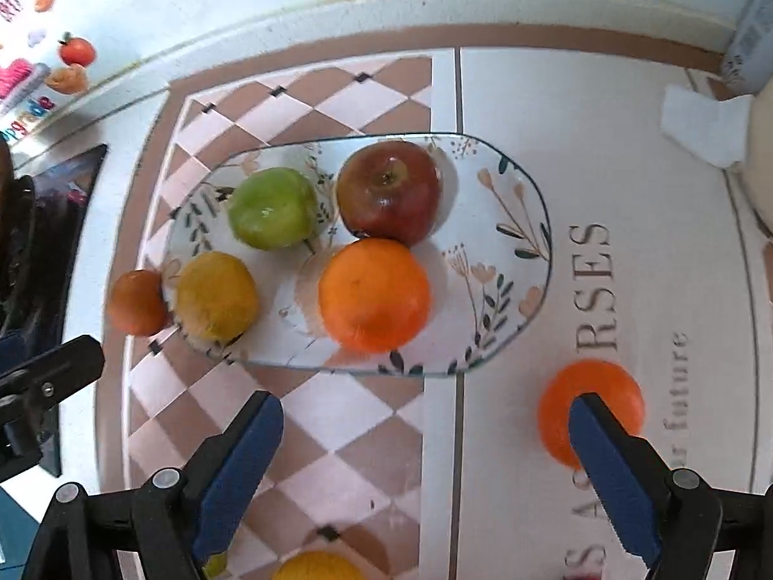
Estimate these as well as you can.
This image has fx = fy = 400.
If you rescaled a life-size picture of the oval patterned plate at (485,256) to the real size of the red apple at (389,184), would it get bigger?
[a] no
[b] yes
[a]
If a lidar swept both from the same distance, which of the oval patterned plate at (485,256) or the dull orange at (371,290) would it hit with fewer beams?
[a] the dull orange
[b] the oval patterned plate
[a]
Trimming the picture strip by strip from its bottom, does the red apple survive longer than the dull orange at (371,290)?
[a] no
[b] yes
[b]
